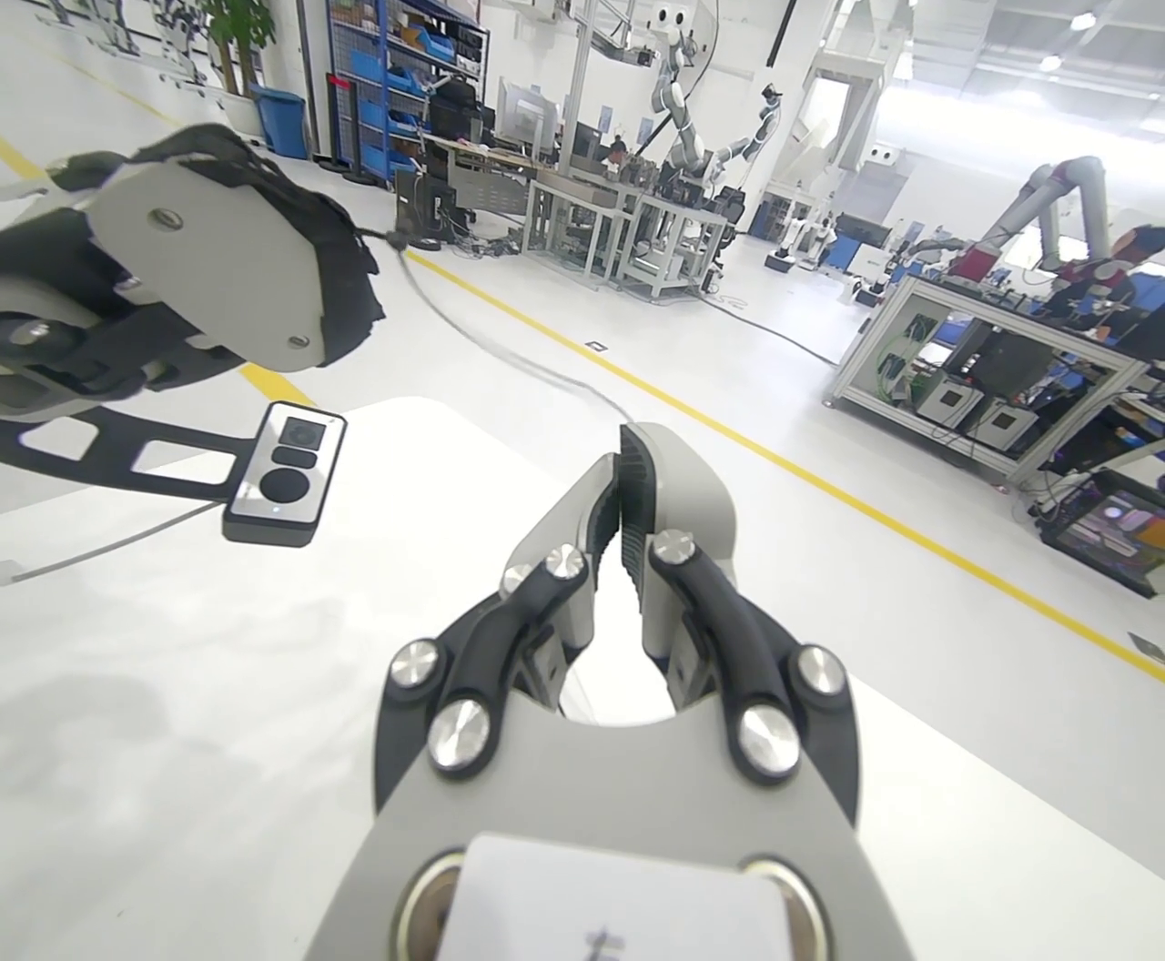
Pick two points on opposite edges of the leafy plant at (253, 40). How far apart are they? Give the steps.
True size: about 50.1 cm
Edges: (218, 49), (273, 36)
Size in pixels = sqrt((273 - 218)^2 + (49 - 36)^2) = 57 px
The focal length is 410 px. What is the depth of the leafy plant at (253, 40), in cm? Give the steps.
Distance from the camera = focal length * true size / size in pixels = 410 * 50.1 / 57 = 360.4 cm
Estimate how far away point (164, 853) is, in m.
0.207
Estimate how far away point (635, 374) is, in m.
2.493
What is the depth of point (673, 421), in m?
2.156
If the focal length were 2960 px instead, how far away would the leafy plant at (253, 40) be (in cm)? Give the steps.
Distance from the camera = focal length * true size / size in pixels = 2960 * 50.1 / 57 = 2601.7 cm
